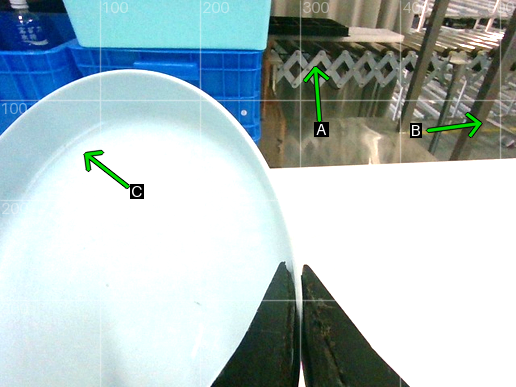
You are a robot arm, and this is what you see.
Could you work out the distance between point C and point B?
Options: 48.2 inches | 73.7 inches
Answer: 48.2 inches
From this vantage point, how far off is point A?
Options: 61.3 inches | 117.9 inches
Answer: 61.3 inches
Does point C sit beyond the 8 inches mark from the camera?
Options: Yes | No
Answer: No
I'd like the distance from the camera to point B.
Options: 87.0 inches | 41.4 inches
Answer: 41.4 inches
